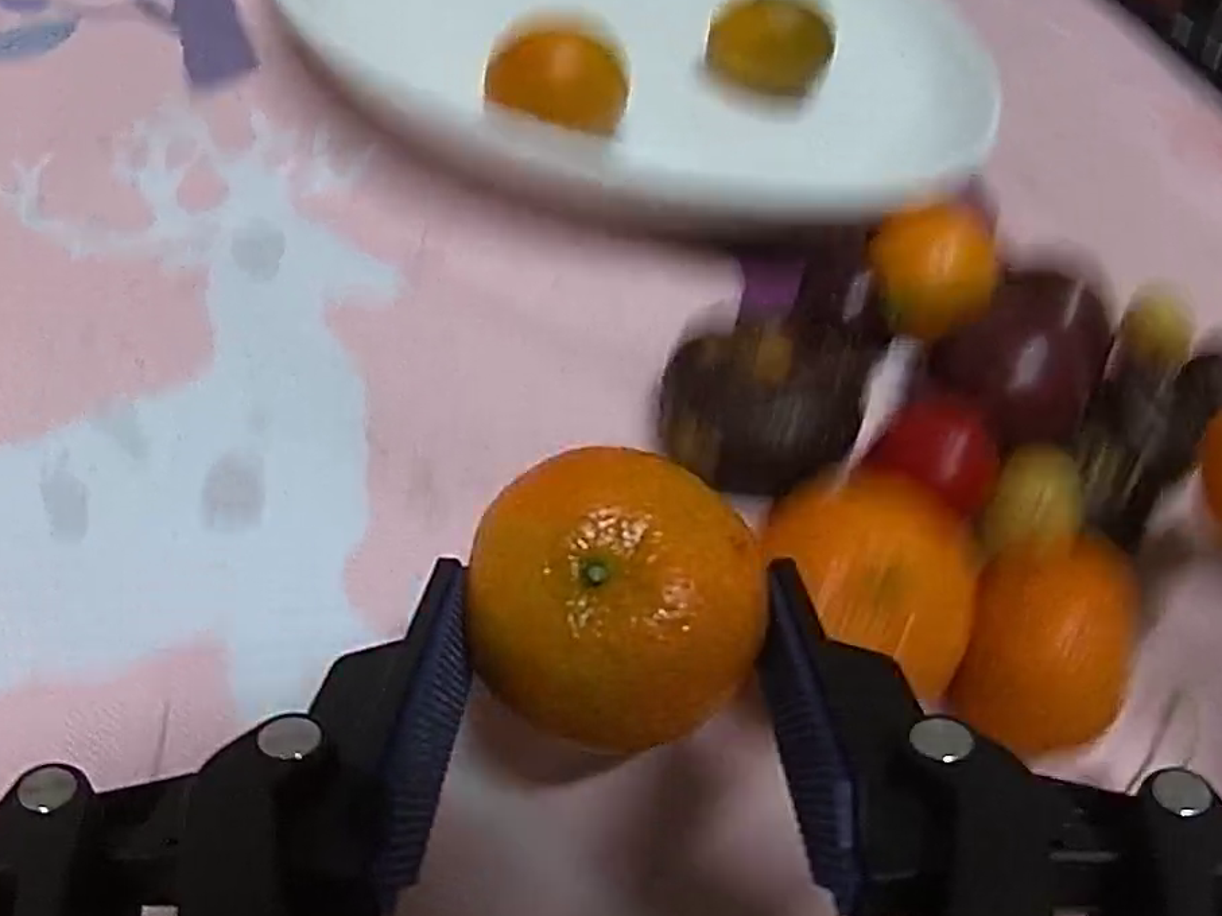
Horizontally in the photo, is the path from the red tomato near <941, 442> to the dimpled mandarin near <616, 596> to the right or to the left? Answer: left
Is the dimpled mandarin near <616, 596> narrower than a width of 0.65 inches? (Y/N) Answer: N
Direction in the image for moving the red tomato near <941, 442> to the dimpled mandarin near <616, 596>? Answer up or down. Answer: down
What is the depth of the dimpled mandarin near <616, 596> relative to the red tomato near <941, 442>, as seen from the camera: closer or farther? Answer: closer
